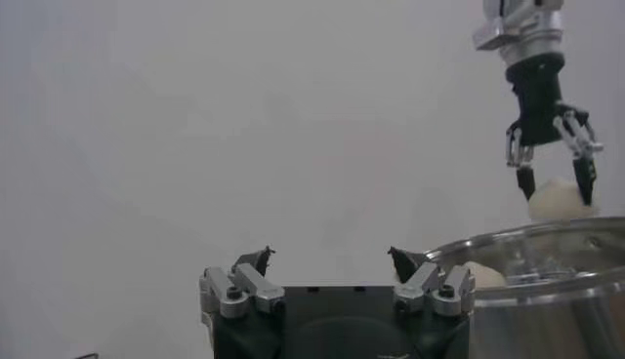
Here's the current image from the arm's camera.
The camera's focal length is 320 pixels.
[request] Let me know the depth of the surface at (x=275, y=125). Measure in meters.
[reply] approximately 0.662 meters
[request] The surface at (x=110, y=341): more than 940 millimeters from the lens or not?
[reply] nope
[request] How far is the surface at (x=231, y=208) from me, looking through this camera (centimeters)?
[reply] approximately 65.1 centimeters
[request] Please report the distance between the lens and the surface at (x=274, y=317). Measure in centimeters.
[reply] approximately 14.7 centimeters
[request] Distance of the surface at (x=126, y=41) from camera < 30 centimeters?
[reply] nope
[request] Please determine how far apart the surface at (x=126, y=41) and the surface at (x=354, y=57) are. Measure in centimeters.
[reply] approximately 47.5 centimeters
